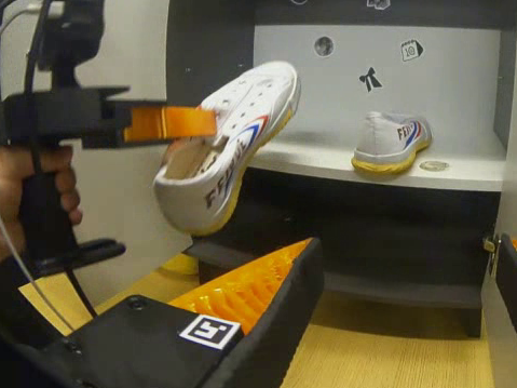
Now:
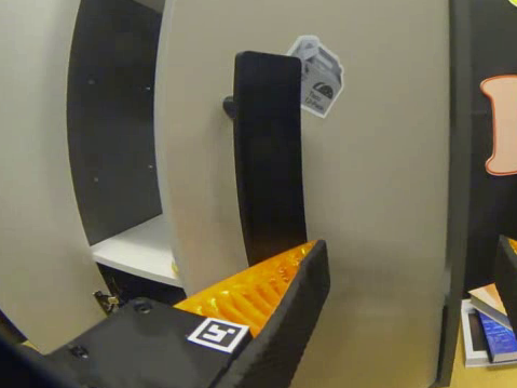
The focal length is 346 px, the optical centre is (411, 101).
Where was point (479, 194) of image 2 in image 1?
out of view
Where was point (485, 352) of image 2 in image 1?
out of view
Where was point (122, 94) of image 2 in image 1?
out of view
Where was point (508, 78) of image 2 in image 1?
out of view
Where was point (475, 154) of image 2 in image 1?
out of view
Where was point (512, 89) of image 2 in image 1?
out of view
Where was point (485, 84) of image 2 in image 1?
out of view
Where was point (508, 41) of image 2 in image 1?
out of view
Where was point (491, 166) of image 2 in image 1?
out of view
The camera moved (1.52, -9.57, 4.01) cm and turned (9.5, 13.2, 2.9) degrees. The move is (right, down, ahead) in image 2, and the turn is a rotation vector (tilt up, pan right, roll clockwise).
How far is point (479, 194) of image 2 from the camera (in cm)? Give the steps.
Same point in image 1: out of view, so can't triangulate
Estimated depth ≈ 96.4 cm
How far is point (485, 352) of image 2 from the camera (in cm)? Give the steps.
Same point in image 1: out of view, so can't triangulate
Estimated depth ≈ 55.9 cm
